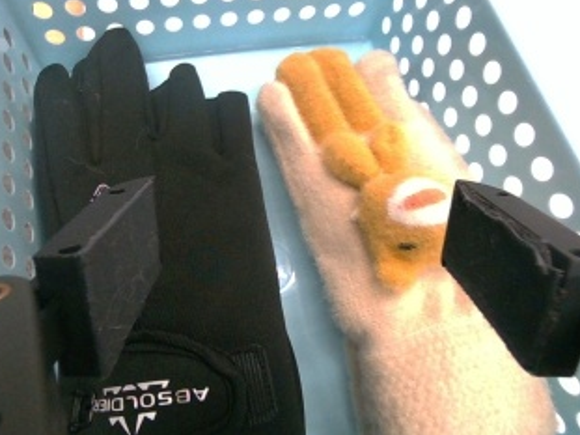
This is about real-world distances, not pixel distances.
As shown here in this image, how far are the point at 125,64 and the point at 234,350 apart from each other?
0.14 metres

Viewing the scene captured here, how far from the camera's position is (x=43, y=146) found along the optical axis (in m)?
0.17

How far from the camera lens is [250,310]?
0.486ft

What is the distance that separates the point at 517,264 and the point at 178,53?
206 mm

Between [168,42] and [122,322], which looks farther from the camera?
[168,42]

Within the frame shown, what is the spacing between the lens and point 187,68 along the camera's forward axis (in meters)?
0.19

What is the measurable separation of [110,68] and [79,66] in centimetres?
2.4

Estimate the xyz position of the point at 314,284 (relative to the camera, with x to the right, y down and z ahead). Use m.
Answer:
(0.011, 0.031, 0.185)

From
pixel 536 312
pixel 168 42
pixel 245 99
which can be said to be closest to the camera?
pixel 536 312

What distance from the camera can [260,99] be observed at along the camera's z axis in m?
0.20

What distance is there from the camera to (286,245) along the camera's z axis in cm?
19.0

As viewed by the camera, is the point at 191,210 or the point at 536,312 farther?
the point at 191,210

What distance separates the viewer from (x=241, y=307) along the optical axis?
148 millimetres

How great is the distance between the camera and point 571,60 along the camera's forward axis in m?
0.28

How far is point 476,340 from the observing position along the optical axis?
147 mm

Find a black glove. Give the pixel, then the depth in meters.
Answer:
(183,236), 0.155 meters

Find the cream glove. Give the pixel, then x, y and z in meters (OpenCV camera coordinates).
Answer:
[386,271], at (0.035, 0.019, 0.146)

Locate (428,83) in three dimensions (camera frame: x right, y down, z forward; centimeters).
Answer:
(6.9, -6.8, 20.5)

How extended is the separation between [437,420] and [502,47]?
0.14m
